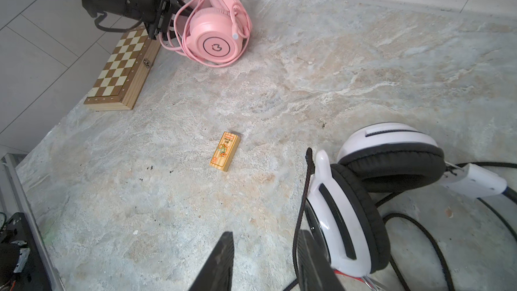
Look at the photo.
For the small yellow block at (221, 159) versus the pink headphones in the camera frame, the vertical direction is down.
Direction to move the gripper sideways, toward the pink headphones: left.
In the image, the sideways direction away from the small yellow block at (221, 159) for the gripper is right.
